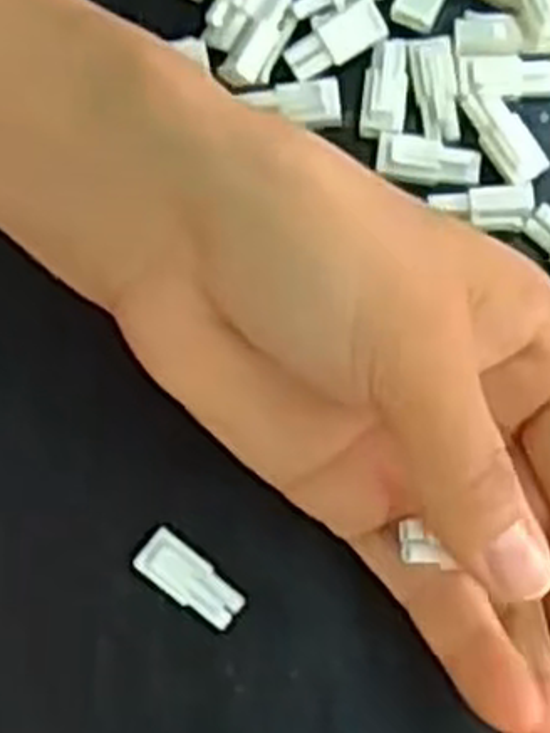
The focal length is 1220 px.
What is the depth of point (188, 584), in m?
0.27
